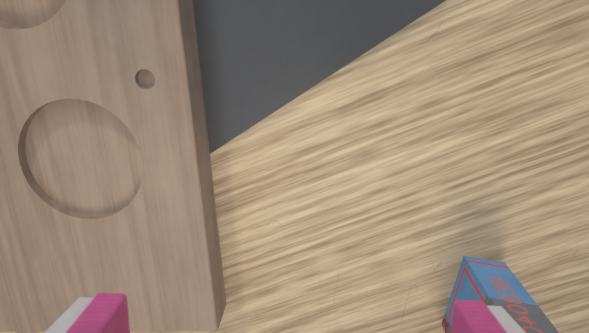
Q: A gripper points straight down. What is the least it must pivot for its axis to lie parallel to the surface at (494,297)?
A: 0°.
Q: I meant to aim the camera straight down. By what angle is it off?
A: 18°.
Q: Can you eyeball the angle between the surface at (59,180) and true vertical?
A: 90°.
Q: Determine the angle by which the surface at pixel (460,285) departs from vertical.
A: 0°.
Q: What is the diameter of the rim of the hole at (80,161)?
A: 5 centimetres.
